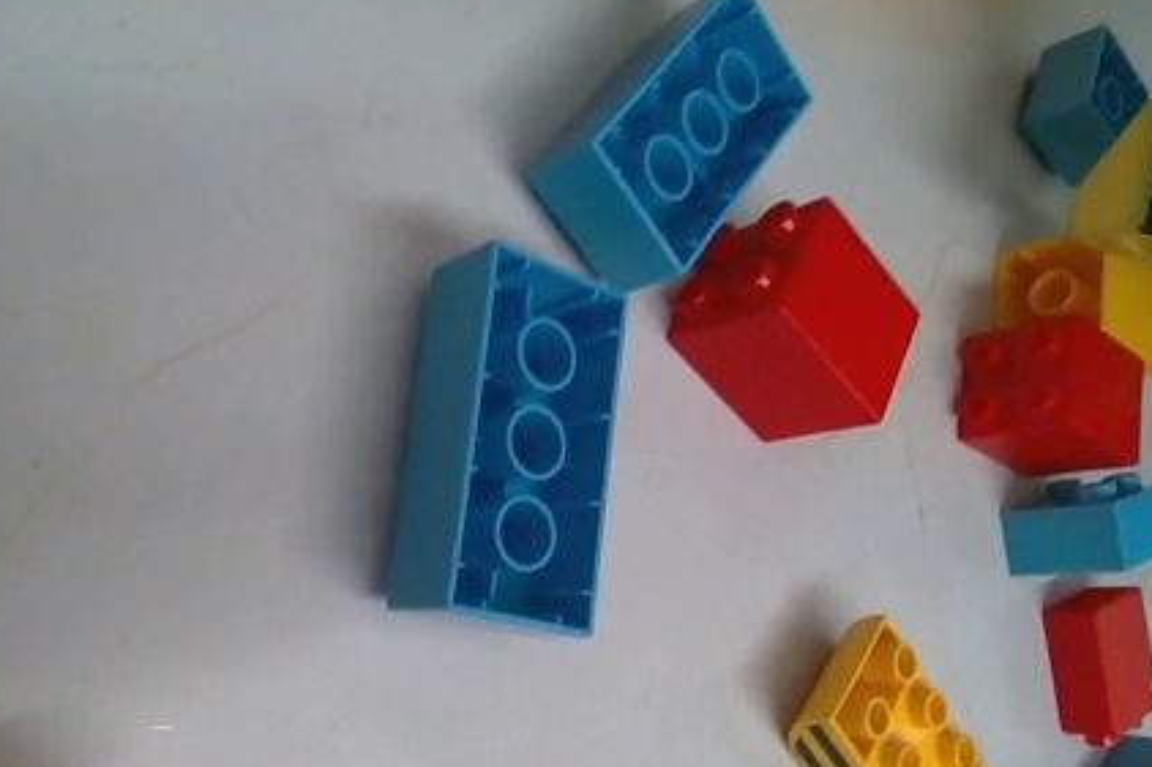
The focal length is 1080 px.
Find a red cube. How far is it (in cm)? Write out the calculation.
Location: (1052, 397)
Edge pixels: (959, 394), (1142, 394)
Size in pixels = 1142 - 959 = 183 px
True size: about 4.8 cm
Distance = focal length * true size / size in pixels = 1080 * 4.8 / 183 = 28.3 cm
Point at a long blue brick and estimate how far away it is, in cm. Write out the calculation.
Location: (500, 519)
Edge pixels: (488, 616), (538, 259)
Size in pixels = sqrt((538 - 488)^2 + (616 - 259)^2) = 360 px
True size: about 6.3 cm
Distance = focal length * true size / size in pixels = 1080 * 6.3 / 360 = 18.9 cm
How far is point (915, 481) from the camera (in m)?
0.287
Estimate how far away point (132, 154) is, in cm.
17.1
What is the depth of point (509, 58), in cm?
21.6
